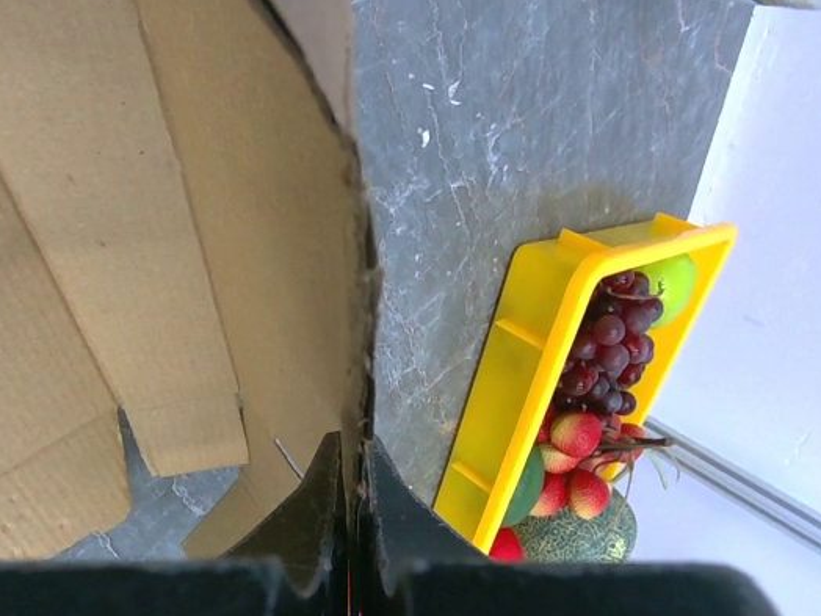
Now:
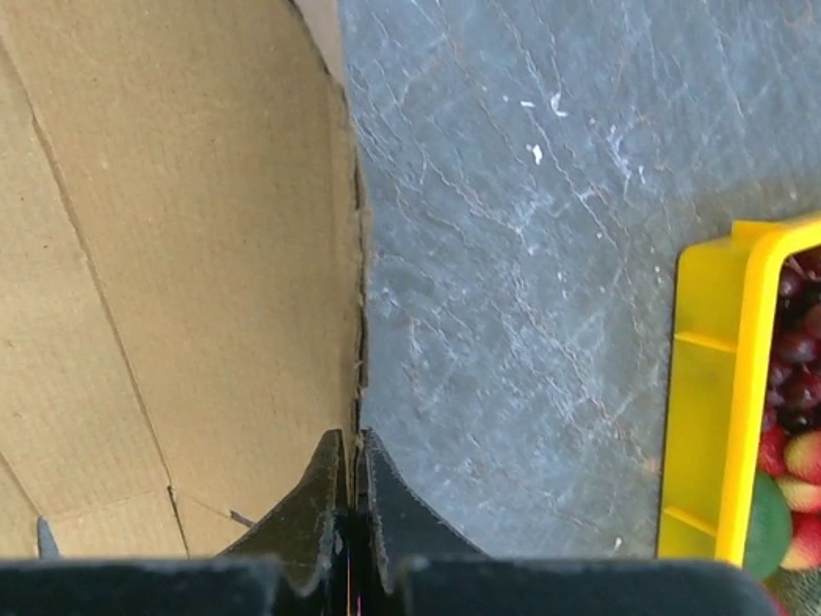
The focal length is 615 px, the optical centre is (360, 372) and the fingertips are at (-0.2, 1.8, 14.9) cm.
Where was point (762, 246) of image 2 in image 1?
[587, 264]
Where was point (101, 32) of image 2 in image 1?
out of view
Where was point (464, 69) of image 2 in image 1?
[380, 37]
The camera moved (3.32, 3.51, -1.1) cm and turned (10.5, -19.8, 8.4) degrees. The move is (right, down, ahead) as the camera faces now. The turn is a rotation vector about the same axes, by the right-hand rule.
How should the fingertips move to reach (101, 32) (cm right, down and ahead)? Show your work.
Match in image 1: out of view, so can't triangulate
Depth ≈ 19.4 cm
Right of the camera ≈ -8.3 cm
Down from the camera ≈ -10.9 cm
From the fingertips = (right, down, depth) - fingertips = (-8.3, -10.9, 19.4) - (-0.2, 1.8, 14.9) = (-8.1, -12.7, 4.5) cm
Would closing now pinch that exact spot? no
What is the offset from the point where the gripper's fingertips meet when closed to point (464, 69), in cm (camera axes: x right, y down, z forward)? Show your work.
Match in image 1: (380, 37)
Lens distortion: small
With the camera's turn undone = (380, 37) rotated by (-10.5, 19.8, -8.4) degrees = (551, 142)
Shift in x = 551 - 464 = 87 px
Pixels from centre = 551 - 360 = 191 px
Depth = (focal length × move right - pixels from centre × move ahead) / shift = (615 × 3.32 - 191 × (-1.1)) / 87 = (2041.8 - (-210.1)) / 87 = 2251.9 / 87 = 25.9 cm
Right of the camera = (x - centre x) × depth / focal length = (464 - 360) × 25.9 / 615 = 4.4 cm
Down from the camera = (y - centre y) × depth / focal length = (69 - 372) × 25.9 / 615 = -12.8 cm
From the fingertips = (right, down, depth) - fingertips = (4.4, -12.8, 25.9) - (-0.2, 1.8, 14.9) = (4.6, -14.6, 11.0) cm
Would closing now pinch that exact spot? no
